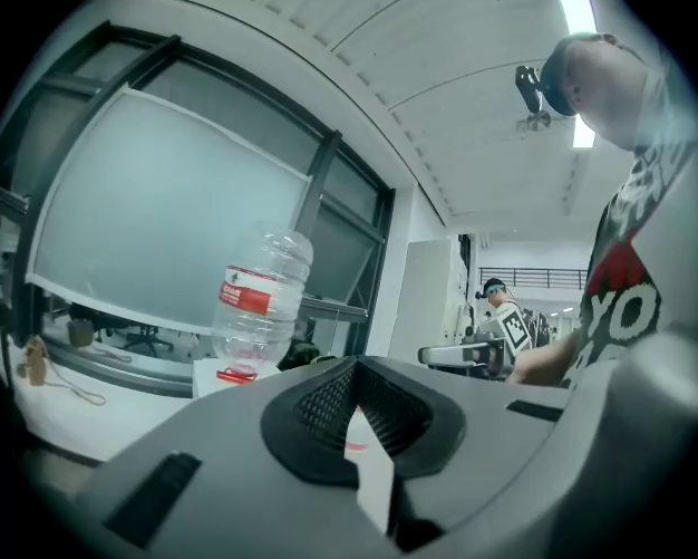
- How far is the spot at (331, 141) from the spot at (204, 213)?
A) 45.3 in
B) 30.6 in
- A)
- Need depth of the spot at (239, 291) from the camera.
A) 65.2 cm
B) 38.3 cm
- B)
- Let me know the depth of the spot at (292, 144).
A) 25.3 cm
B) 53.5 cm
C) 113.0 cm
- C)
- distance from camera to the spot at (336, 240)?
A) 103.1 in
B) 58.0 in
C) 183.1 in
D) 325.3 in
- B)
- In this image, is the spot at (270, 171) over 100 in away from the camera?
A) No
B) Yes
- A)
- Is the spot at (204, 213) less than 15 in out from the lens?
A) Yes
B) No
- B)
